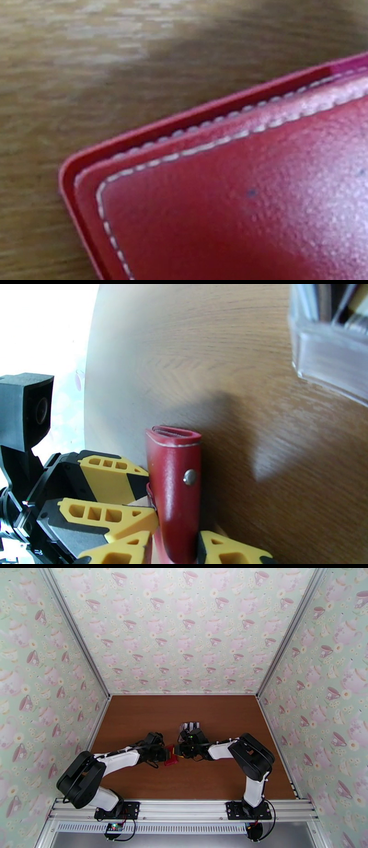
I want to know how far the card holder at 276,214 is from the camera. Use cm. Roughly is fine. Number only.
8
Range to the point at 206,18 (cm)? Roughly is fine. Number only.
9
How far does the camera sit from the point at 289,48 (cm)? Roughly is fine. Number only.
10
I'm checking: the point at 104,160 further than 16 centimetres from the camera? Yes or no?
no
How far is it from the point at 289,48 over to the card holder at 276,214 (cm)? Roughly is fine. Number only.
4
